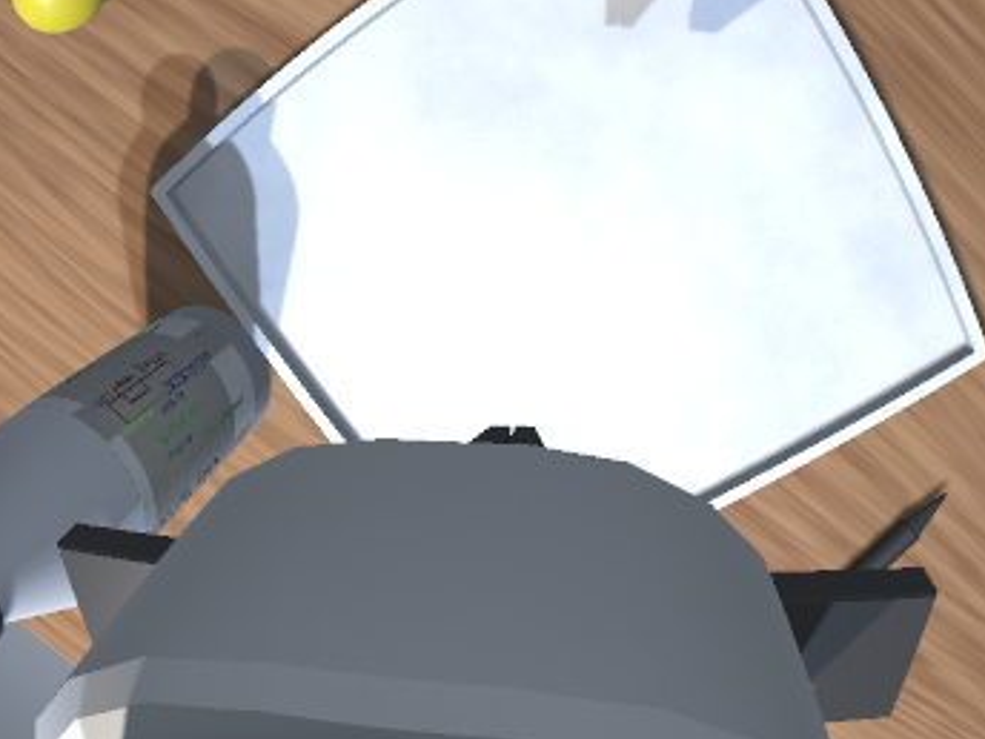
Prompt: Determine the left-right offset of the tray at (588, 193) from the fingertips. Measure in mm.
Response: 15mm right

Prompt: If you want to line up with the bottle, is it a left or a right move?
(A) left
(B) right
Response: A

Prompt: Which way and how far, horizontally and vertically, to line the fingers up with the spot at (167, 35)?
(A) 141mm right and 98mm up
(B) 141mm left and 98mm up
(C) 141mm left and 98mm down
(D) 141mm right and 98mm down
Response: B

